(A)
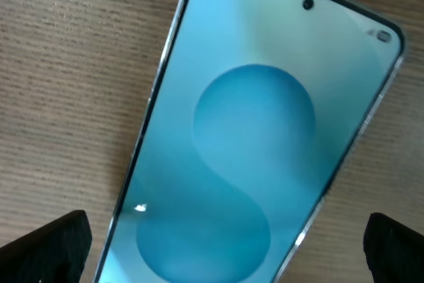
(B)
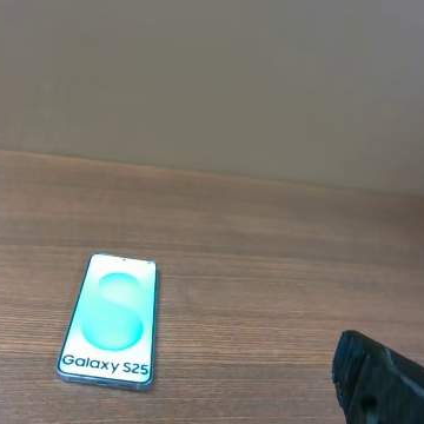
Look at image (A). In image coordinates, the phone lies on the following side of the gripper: right.
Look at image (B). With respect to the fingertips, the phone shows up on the left side of the frame.
